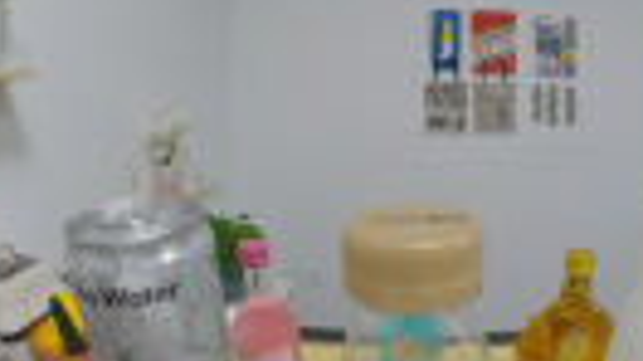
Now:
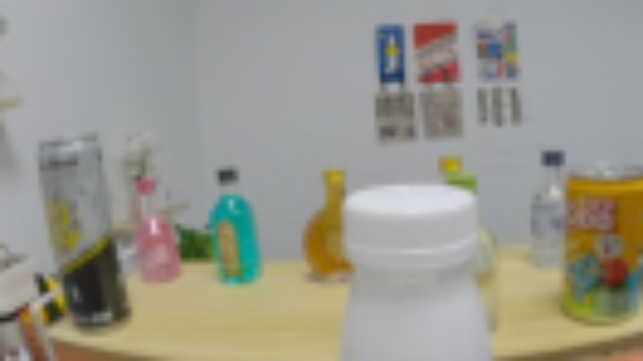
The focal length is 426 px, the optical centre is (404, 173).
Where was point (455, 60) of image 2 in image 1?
[513, 52]
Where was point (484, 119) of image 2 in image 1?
[538, 117]
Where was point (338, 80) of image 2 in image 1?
[387, 64]
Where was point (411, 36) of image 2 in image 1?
[468, 23]
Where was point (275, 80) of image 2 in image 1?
[318, 59]
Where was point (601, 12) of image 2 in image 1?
out of view
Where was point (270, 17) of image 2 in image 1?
out of view
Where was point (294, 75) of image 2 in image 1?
[339, 55]
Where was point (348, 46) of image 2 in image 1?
[400, 28]
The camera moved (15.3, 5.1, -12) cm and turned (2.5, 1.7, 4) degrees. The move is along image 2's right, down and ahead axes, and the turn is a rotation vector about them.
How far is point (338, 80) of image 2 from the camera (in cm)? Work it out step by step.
Match in image 1: (387, 64)
Lens distortion: small
Corrected for the turn = (387, 64) rotated by (-2.5, -1.7, -4) degrees = (368, 85)
Disparity in x = 368 − 338 = 30 px
Pixels from centre = 368 − 404 = -36 px
Depth = (focal length × move right − pixels from centre × move ahead) ÷ disparity = (426 × 15.3 − (-36) × (-12)) ÷ 30 = (6517.8 − 432) ÷ 30 = 6085.8 ÷ 30 = 202.9 cm
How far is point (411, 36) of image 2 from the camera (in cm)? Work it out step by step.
Match in image 1: (468, 23)
Lens distortion: too large to triangulate
Estimated depth ≈ 198.6 cm
